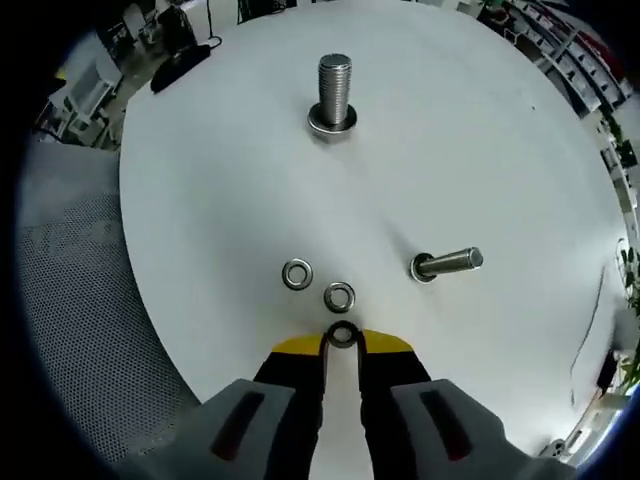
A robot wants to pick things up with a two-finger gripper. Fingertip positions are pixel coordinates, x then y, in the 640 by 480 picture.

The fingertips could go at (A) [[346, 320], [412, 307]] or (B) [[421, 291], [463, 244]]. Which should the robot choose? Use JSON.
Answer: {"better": "B", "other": "misses"}

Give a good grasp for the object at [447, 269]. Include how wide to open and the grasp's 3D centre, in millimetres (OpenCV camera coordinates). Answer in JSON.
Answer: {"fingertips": [[426, 250], [456, 277]], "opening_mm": 24, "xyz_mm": [58, 13, 101]}

